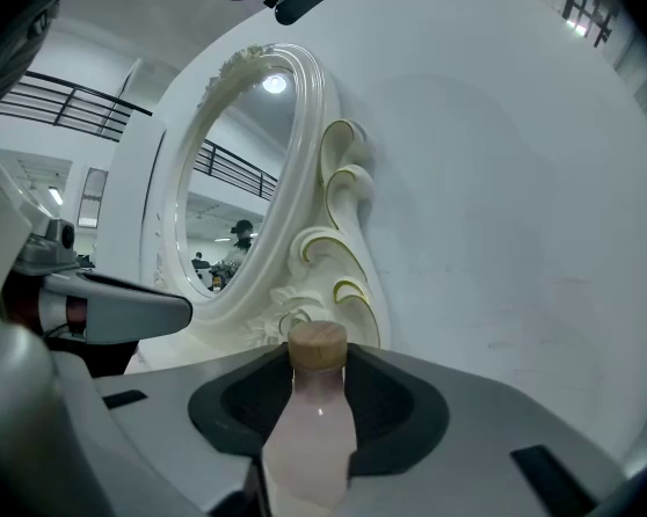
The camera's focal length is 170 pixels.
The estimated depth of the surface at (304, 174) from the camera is 7.1 in.
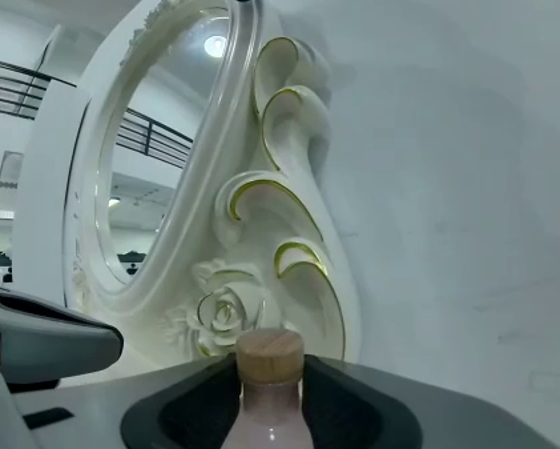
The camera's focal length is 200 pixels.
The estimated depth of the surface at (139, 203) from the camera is 153.6 in.
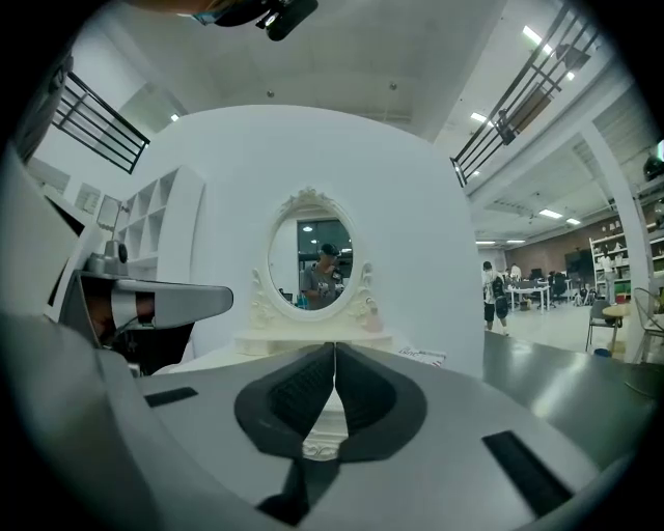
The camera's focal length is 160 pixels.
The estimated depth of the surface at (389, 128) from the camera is 36.9 in.
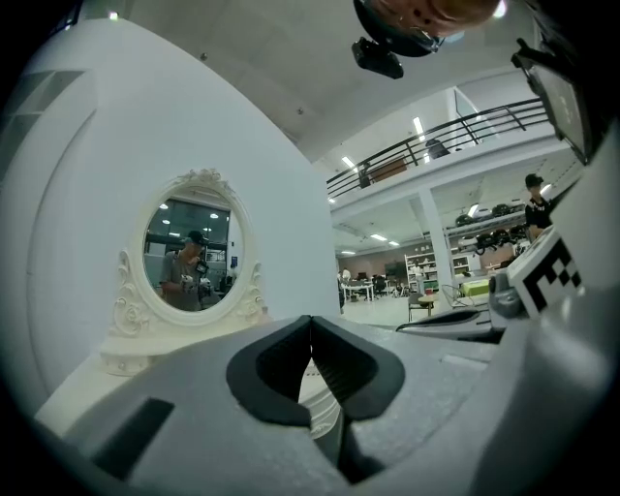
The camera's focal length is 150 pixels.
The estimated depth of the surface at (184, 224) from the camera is 20.9 in.
